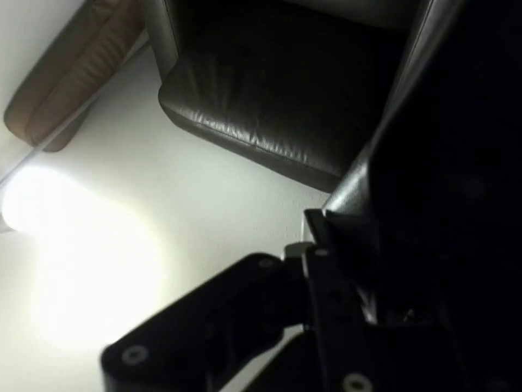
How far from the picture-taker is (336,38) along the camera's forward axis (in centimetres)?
110.6

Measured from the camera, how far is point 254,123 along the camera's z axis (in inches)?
41.37

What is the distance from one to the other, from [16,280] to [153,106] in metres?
0.656

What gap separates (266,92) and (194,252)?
0.496 meters

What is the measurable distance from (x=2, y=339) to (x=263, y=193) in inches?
32.82

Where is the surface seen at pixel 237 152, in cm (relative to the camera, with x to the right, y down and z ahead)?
(-6.5, -12.3, 111.9)

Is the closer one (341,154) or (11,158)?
(341,154)

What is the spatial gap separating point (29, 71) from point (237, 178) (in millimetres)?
670

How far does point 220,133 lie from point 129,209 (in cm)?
37.2

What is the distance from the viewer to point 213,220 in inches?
46.58

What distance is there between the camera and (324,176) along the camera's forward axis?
1.010 metres

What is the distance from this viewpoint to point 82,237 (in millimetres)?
1178

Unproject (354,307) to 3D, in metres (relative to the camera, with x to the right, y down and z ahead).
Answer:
(0.022, 0.026, 0.094)

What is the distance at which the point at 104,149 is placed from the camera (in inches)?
49.46

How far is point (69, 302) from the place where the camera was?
112.9 cm

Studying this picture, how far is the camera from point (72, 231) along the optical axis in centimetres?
118.2

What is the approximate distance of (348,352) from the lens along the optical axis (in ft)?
0.254

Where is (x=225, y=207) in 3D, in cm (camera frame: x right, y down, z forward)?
(-10.6, 3.5, 119.2)

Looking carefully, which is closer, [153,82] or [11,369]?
[11,369]

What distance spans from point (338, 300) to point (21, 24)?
4.167 ft
